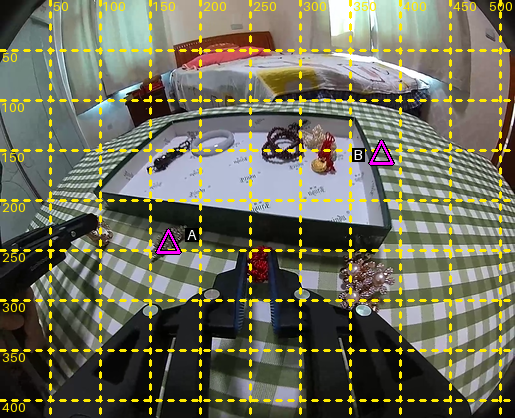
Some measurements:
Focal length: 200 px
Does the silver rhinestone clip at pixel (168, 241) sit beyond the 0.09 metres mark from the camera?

yep

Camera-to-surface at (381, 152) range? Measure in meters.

0.240 metres

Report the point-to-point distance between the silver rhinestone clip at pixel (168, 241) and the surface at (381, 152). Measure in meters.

0.294 metres

